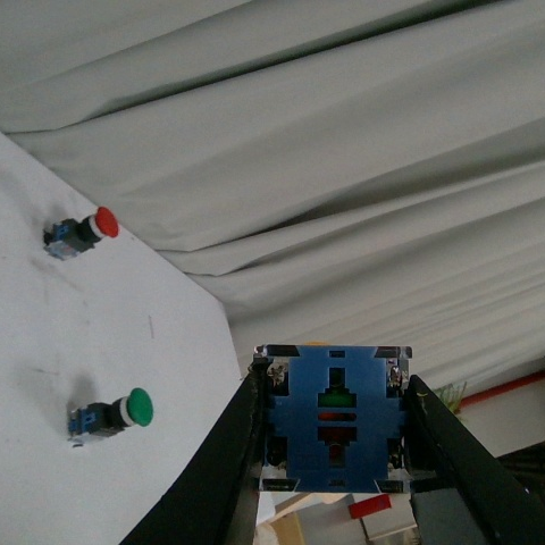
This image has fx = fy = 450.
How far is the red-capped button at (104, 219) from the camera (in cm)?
49.7
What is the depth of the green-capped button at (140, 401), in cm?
41.4
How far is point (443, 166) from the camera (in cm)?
72.5
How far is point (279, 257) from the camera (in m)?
0.891
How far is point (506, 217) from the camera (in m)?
0.975
